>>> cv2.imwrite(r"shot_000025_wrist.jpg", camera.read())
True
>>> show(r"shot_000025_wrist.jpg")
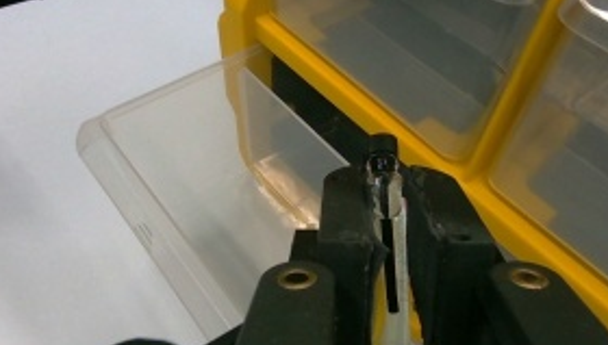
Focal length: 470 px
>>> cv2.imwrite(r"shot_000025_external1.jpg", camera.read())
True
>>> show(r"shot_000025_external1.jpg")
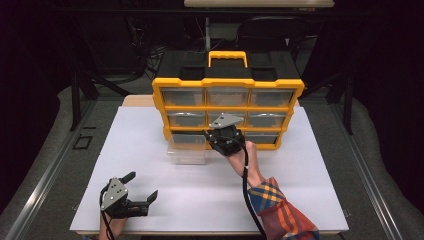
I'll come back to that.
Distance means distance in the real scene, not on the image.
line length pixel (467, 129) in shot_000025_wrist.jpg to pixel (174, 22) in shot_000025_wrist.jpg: 33.1 cm
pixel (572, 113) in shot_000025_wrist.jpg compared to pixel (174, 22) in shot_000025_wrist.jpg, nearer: pixel (572, 113) in shot_000025_wrist.jpg
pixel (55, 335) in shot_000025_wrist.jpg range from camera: 24.7 cm
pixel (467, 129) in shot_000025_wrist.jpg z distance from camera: 15.3 cm
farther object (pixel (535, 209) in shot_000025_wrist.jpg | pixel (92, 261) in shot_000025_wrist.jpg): pixel (92, 261) in shot_000025_wrist.jpg
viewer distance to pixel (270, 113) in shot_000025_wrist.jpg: 22.9 cm
